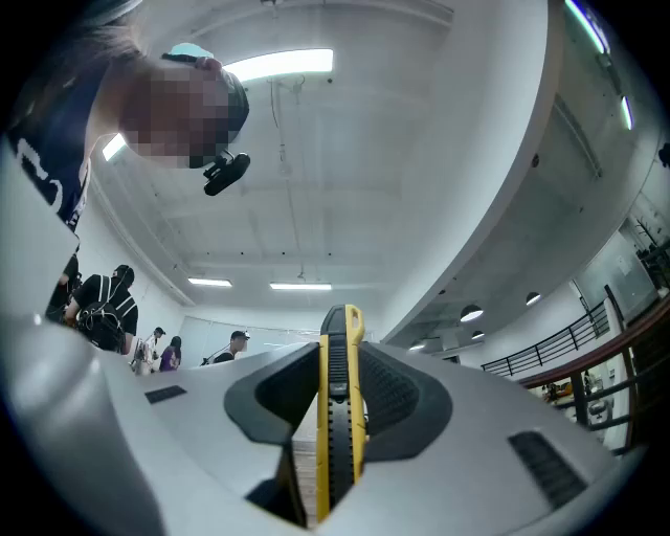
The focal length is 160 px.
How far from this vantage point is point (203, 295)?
3967 mm

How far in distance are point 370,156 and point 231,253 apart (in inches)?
150.97

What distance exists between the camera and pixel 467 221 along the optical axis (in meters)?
1.150

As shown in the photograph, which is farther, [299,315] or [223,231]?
[299,315]

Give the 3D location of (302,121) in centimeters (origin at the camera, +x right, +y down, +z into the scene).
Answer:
(-49.6, -201.6, 171.7)

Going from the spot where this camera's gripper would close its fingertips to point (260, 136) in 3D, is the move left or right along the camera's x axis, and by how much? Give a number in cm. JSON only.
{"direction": "left", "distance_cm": 114.6}

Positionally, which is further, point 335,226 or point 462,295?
point 462,295

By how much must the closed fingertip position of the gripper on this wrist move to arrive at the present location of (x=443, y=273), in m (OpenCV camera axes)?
(1.147, 0.020, 1.423)

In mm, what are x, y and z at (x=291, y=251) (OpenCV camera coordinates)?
(-1066, -352, 3561)

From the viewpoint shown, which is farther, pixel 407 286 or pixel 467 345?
pixel 467 345

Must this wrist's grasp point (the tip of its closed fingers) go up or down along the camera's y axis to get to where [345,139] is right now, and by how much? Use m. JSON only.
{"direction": "up", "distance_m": 1.879}

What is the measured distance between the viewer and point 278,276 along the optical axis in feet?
13.043

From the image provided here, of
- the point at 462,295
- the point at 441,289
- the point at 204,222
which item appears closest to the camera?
the point at 441,289

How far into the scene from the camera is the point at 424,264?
1.911m

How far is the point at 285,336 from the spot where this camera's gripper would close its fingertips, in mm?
3999

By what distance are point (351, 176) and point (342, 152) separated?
40.2 cm

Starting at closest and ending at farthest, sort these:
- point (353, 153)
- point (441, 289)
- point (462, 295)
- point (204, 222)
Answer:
point (441, 289) < point (353, 153) < point (204, 222) < point (462, 295)

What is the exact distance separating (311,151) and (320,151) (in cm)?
14.1

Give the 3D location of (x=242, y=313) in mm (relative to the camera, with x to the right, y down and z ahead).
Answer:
(-2554, 1246, 3784)

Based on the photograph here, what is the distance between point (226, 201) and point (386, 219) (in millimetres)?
3146

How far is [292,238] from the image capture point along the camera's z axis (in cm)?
327.5

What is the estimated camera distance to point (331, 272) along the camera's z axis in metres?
4.038

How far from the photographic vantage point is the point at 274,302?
403.2 centimetres

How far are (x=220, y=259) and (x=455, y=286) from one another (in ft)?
22.197

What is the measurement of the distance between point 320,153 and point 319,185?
0.526 metres

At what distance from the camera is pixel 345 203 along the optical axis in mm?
2697

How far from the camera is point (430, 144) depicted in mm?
1550
